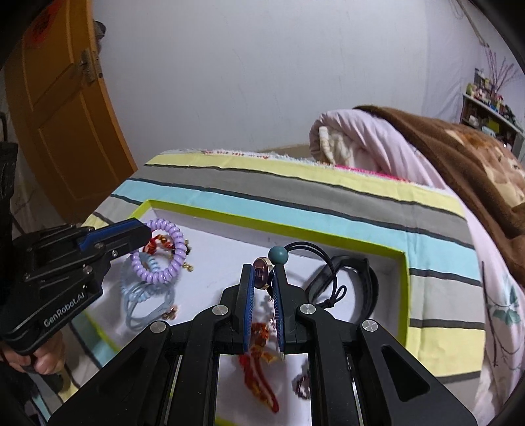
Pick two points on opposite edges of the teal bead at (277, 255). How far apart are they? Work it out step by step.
Actual span ≈ 1.3 cm
Edge pixels: (268, 255), (288, 255)
Apparent span = 288 − 268 = 20 px
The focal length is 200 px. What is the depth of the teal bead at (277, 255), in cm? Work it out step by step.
Depth = focal length × actual span ÷ apparent span = 200 × 1.3 ÷ 20 = 13.0 cm
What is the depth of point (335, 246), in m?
0.16
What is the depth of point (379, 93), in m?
0.97
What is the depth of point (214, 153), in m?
0.34
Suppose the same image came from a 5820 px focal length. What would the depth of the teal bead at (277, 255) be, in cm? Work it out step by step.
Depth = focal length × actual span ÷ apparent span = 5820 × 1.3 ÷ 20 = 378.3 cm
